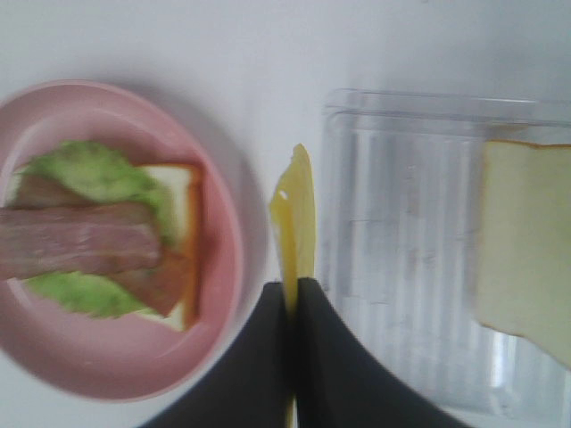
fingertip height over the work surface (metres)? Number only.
0.173

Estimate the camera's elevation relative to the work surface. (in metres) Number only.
0.289

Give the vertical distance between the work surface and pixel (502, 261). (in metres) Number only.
0.032

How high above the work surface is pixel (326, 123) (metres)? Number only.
0.000

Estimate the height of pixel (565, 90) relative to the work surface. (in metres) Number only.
0.000

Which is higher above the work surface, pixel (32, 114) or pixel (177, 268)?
pixel (177, 268)

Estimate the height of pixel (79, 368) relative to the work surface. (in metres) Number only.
0.015

